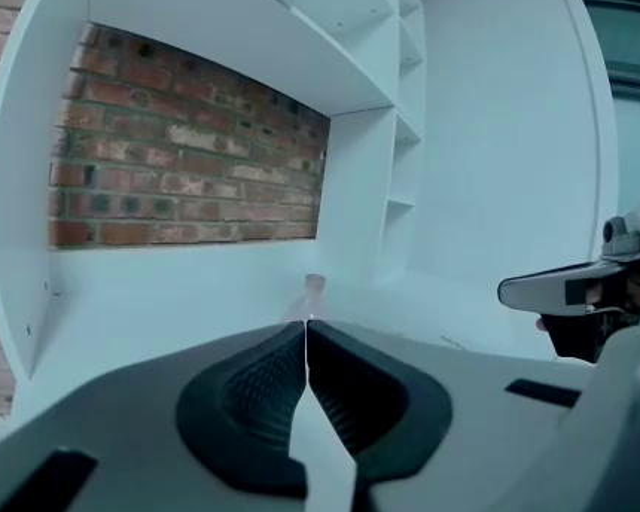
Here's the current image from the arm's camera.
Estimate how far from the lens the bottle at (313, 283) is. (Unit: inches) Answer in JSON.
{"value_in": 13.3}
Which is at less depth: the spot at pixel (322, 262) or the spot at pixel (207, 43)? Answer in JSON.
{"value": "spot at pixel (207, 43)"}
Can you measure the spot at pixel (305, 225) to the bottle at (313, 283)? (Unit: inches) Answer in JSON.
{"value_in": 19.4}
